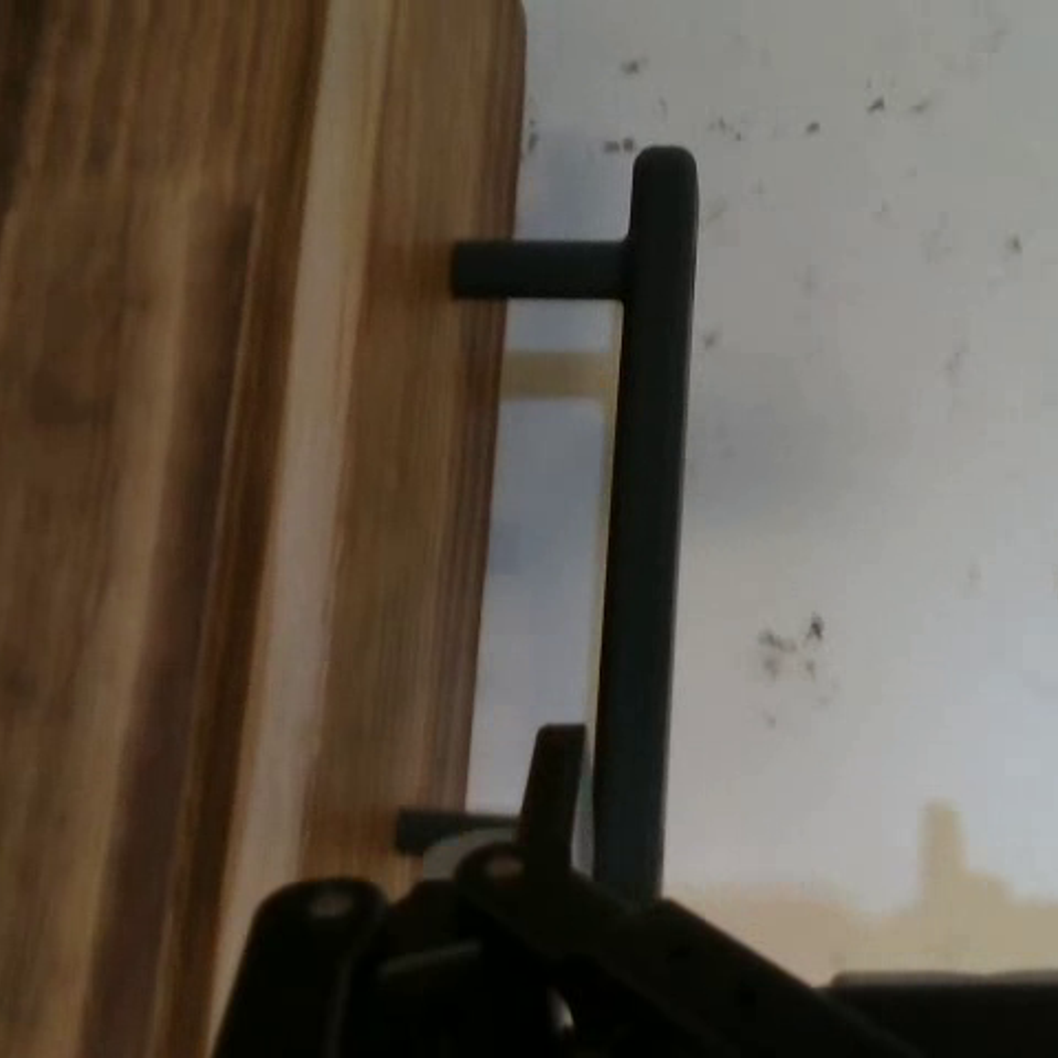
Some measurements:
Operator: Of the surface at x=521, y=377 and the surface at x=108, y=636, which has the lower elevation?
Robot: the surface at x=521, y=377
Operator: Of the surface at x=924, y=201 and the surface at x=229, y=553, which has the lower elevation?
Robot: the surface at x=924, y=201
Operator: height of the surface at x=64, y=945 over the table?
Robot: 139 mm
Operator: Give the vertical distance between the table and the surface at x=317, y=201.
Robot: 131 mm
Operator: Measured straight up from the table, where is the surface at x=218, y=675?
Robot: 133 mm
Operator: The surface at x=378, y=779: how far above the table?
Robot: 79 mm
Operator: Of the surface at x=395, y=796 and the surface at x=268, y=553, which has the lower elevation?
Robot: the surface at x=395, y=796
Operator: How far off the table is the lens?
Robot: 341 mm
